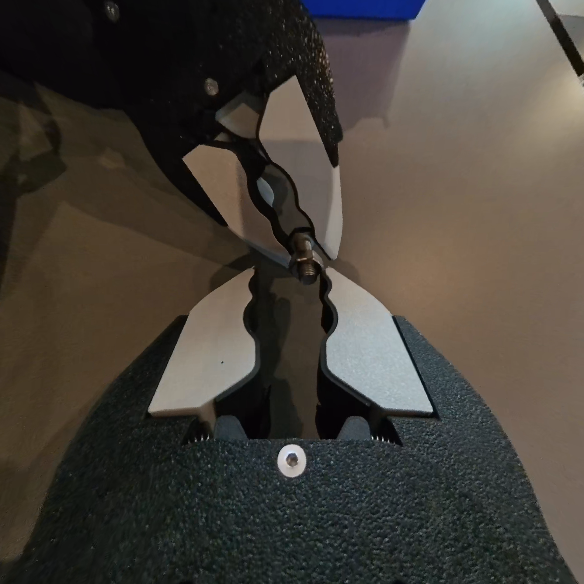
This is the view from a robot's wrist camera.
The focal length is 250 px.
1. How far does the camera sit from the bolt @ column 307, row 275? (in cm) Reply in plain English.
The estimated depth of the bolt @ column 307, row 275 from the camera is 12.8 centimetres.
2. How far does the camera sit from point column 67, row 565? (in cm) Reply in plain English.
The estimated depth of point column 67, row 565 from the camera is 3.7 centimetres.
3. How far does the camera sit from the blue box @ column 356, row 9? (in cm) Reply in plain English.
The estimated depth of the blue box @ column 356, row 9 from the camera is 23.6 centimetres.
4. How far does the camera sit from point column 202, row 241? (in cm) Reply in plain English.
The estimated depth of point column 202, row 241 from the camera is 17.0 centimetres.
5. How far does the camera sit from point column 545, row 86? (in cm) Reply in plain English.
The estimated depth of point column 545, row 86 from the camera is 26.4 centimetres.
